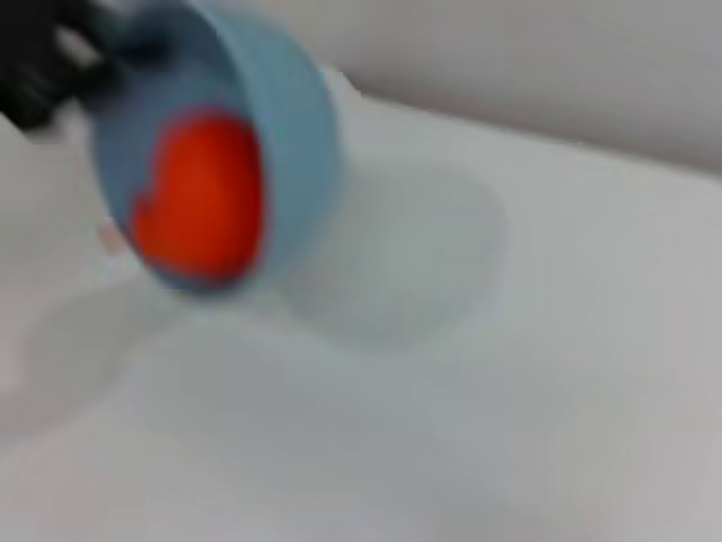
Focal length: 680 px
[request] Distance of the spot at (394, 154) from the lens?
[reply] 513 millimeters
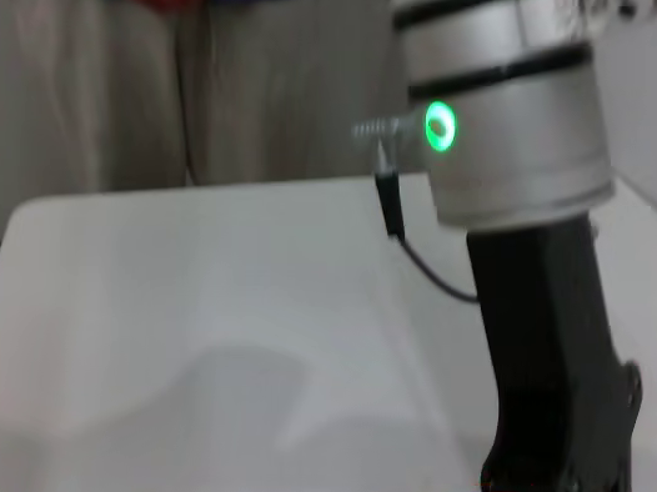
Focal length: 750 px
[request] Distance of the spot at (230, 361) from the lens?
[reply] 494 millimeters
